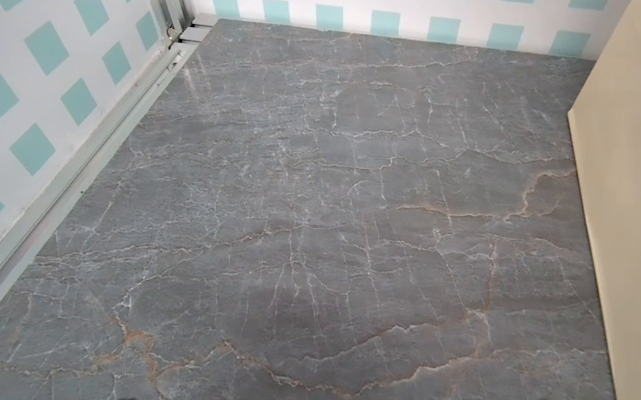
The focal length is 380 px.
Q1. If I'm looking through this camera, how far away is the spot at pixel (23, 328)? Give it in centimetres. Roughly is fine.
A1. Close to 21 centimetres.

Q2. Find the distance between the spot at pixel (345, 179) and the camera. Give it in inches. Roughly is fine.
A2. Depth: 10 inches.

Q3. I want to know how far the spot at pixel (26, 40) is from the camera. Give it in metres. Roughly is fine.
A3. About 0.30 metres.

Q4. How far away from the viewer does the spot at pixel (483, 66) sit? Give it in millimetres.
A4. It's about 334 millimetres away.

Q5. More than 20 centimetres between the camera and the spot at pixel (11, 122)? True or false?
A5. True

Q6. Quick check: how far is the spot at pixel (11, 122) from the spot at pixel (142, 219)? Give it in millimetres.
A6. That's roughly 147 millimetres.

